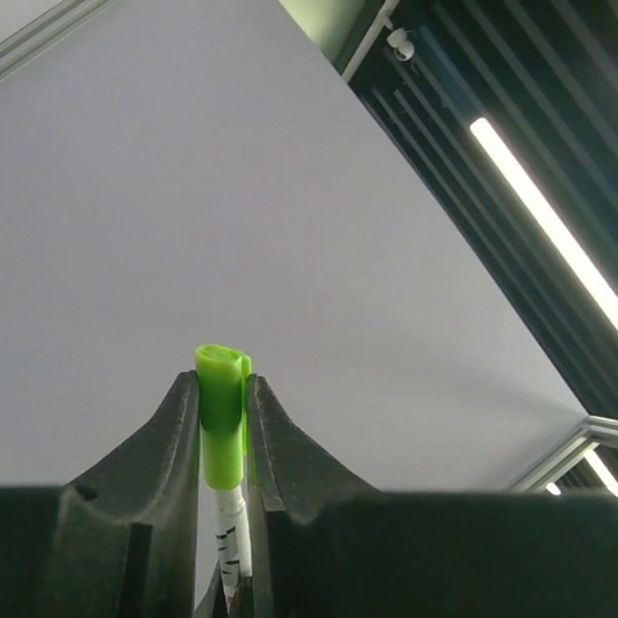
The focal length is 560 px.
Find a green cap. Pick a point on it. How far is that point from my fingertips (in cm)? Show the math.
Where the fingertips would meet: at (226, 384), depth ≈ 14.9 cm
Green cap: at (222, 363), depth ≈ 14.1 cm
Ahead = object depth − fingertip depth = 14.1 − 14.9 = -0.8 cm
Right of the fingertips ≈ -0.1 cm
Down from the fingertips ≈ -0.6 cm
Total distance = √(ahead² + right² + down²) = √((-0.8)² + (-0.1)² + (-0.6)²) = 1.0 cm
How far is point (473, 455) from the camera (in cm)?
86.0
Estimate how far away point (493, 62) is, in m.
2.045
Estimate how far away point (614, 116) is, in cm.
176.8
